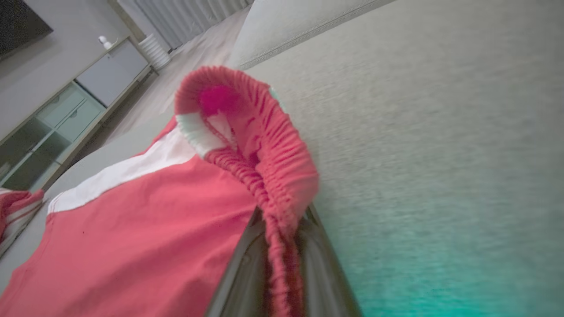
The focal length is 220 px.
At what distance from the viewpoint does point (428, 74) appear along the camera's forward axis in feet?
0.411

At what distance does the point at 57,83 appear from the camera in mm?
1915

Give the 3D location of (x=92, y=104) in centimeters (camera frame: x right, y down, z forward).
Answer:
(-165.6, -62.7, 183.7)

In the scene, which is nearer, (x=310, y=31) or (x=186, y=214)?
(x=186, y=214)

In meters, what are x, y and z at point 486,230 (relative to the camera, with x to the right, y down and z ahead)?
(0.072, 0.019, 0.074)

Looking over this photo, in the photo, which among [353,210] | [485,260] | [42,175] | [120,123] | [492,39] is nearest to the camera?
[485,260]

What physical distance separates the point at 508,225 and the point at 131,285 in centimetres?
17.1

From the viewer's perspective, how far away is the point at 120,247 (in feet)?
0.452

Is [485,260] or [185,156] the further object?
[185,156]

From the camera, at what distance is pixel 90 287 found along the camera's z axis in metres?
0.123

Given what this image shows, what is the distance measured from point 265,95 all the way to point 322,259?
78 mm

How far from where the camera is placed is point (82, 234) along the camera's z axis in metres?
0.177

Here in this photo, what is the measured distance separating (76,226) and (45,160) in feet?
6.741

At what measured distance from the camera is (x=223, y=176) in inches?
5.26

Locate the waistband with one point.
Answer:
[282, 184]

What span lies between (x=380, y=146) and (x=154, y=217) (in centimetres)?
14.5

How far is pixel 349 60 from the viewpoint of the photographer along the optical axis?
0.172 meters

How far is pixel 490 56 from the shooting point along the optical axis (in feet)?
0.374
